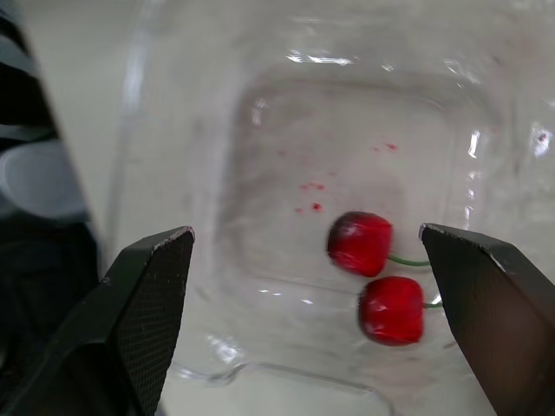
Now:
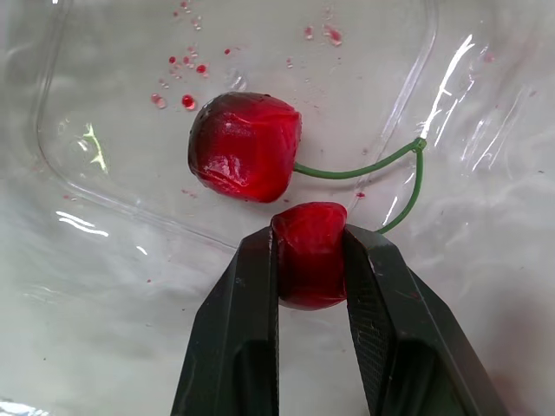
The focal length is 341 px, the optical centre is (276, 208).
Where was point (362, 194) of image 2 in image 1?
hidden
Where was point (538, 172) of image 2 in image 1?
out of view
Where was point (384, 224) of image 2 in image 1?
hidden
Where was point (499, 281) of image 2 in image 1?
out of view
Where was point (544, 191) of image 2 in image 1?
out of view
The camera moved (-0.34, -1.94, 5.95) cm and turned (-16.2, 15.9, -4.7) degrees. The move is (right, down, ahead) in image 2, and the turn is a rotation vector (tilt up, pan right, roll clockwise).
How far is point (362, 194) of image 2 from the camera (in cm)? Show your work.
Match in image 1: hidden, so can't triangulate
Estimated depth: about 12.6 cm
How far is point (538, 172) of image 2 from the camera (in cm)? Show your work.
Match in image 1: out of view, so can't triangulate
Estimated depth: about 12.7 cm
